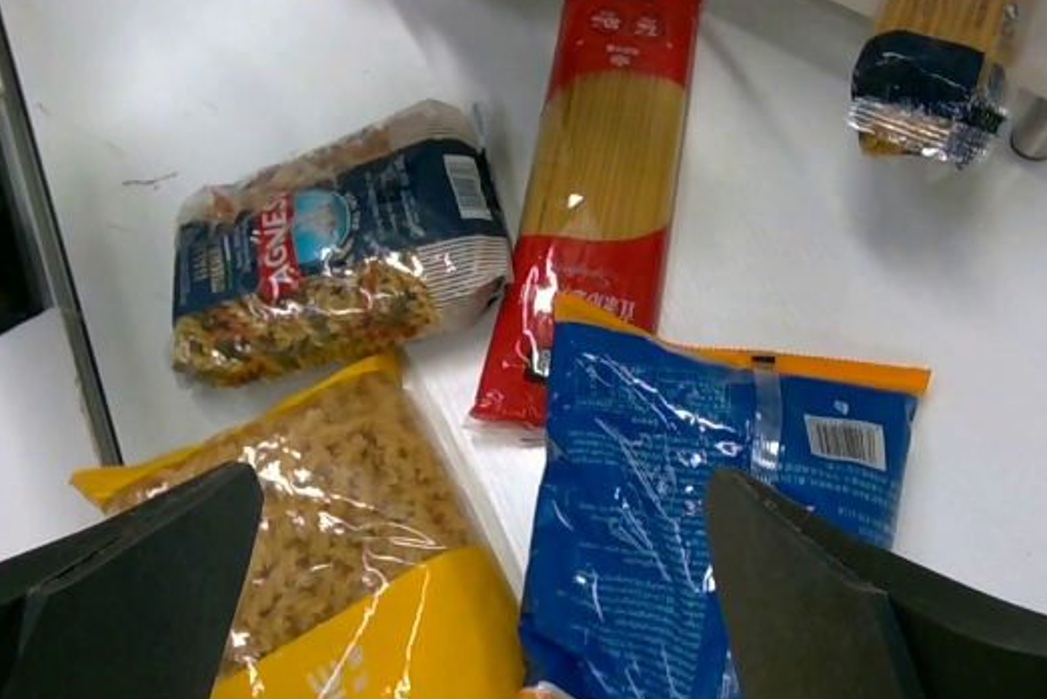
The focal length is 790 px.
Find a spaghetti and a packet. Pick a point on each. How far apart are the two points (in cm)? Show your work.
Spaghetti: at (607, 149), depth: about 44.4 cm
Packet: at (351, 249), depth: about 41.2 cm
Gap in the image plane: about 15.2 cm
Depth gap = 44.4 - 41.2 = 3.2 cm
Total distance = sqrt(gap in the image plane^2 + depth gap^2) = sqrt(15.2^2 + 3.2^2) = 15.5 cm
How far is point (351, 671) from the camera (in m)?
0.36
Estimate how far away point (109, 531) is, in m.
0.10
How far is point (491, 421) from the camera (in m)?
0.42
